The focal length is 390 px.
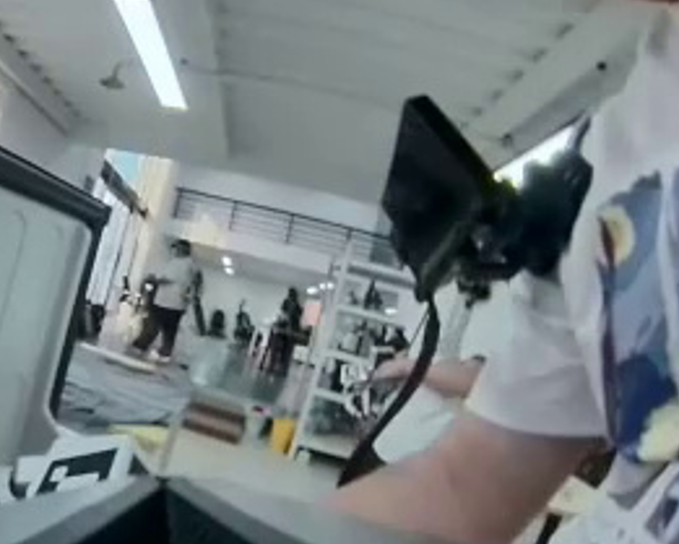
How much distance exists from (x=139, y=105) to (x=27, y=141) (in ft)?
3.60

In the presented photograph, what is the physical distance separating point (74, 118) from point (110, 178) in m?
0.79

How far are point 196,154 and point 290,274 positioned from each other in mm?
1432

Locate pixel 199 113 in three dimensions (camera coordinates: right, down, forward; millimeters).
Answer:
(-1078, -1360, 3051)

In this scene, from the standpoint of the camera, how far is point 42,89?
101.44 inches

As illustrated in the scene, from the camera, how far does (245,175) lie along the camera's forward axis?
142.13 inches

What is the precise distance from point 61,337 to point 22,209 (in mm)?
154

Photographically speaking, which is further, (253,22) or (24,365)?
(253,22)

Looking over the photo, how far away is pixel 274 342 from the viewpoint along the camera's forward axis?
139.21 inches

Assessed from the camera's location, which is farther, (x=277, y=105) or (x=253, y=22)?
(x=277, y=105)

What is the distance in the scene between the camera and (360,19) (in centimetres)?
205.0

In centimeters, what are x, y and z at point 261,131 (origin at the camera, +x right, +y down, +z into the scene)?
(-61.4, -123.5, 336.2)

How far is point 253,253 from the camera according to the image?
364.1cm

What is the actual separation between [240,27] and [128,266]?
7.449 feet

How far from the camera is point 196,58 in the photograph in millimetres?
2346

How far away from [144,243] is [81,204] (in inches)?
129.88

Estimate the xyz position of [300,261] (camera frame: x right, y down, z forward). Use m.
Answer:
(-0.354, -0.099, 3.772)

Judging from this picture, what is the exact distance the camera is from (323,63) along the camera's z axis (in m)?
2.47

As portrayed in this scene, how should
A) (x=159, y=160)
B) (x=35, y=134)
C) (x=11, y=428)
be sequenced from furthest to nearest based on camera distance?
(x=159, y=160) → (x=35, y=134) → (x=11, y=428)

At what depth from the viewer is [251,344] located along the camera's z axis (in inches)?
138.85

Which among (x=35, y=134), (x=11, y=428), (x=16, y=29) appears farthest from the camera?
(x=35, y=134)

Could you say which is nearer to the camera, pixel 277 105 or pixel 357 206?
pixel 277 105

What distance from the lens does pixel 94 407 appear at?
84.6 centimetres
